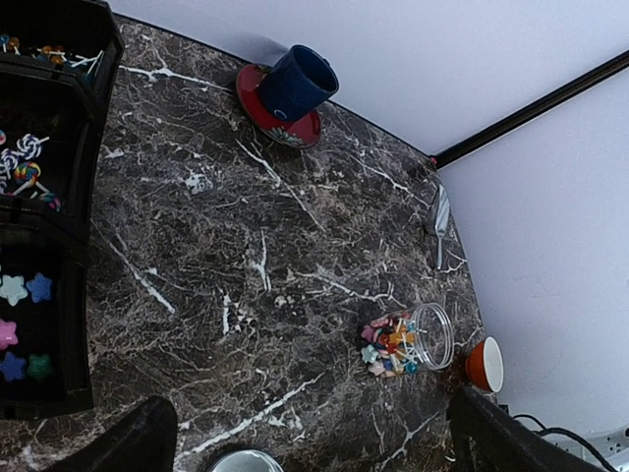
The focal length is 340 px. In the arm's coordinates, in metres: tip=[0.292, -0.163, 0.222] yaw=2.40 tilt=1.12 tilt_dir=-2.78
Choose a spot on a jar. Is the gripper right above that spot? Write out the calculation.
Jar: pixel (411, 339)
Going straight down, the gripper lands at: (138, 402)
Gap right in the image ~ 0.280 m
Gap up in the image ~ 0.082 m
Image right, in the arm's axes = (cos(yaw), sin(yaw)) = (cos(2.40), sin(2.40)) = (-0.737, 0.675)
Image up, in the arm's axes = (-sin(yaw), cos(yaw)) = (-0.675, -0.737)
Move = gap right * image right + gap up * image up = 0.280 * (-0.737, 0.675) + 0.082 * (-0.675, -0.737) = (-0.262, 0.129) m
New position = tip + move = (0.292, -0.163) + (-0.262, 0.129) = (0.030, -0.034) m
Distance to move = sqrt((-0.262)**2 + 0.129**2) = 0.292 m
Lined up (within 0.02 m)? 0.292 >= 0.02, so no
